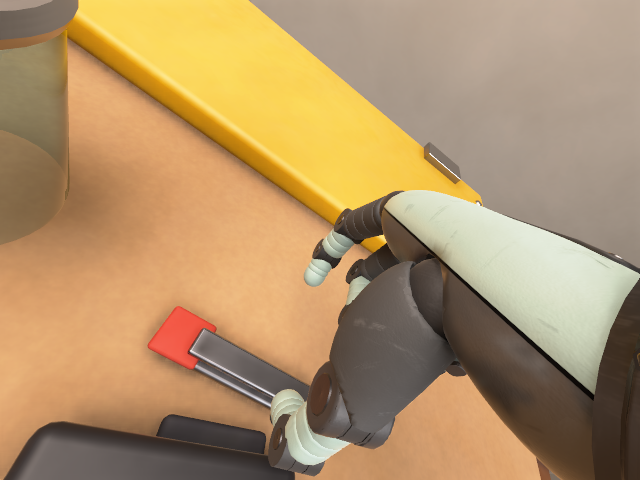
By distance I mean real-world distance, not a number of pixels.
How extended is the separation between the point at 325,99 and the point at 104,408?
16.66 inches

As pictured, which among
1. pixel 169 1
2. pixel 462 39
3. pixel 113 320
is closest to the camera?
pixel 113 320

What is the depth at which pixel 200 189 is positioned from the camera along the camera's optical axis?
263 mm

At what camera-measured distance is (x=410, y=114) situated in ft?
2.830

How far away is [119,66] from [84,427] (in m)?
0.293

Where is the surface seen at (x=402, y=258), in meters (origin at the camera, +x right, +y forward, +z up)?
(0.027, 0.098, -0.006)

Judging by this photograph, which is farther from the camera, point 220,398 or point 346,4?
point 346,4

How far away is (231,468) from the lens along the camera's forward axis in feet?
0.462

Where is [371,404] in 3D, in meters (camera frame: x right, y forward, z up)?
(0.014, 0.080, -0.044)

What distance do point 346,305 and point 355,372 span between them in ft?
0.237

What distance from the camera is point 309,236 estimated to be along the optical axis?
1.005 feet

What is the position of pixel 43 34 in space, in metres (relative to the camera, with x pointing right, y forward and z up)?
(-0.098, 0.106, 0.073)

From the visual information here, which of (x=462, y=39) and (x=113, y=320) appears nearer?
(x=113, y=320)

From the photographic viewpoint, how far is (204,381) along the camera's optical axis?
185 millimetres

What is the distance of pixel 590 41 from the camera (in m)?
0.667

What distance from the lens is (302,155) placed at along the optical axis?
0.323m

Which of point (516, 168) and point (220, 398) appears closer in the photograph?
point (220, 398)

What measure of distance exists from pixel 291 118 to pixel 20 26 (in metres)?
0.272

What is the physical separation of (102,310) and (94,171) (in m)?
0.108

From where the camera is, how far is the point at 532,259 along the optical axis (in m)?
0.057

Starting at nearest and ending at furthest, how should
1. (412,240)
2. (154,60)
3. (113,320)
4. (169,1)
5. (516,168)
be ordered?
1. (412,240)
2. (113,320)
3. (154,60)
4. (169,1)
5. (516,168)

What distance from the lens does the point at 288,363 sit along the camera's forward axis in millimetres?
221

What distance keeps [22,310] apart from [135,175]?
0.119 m
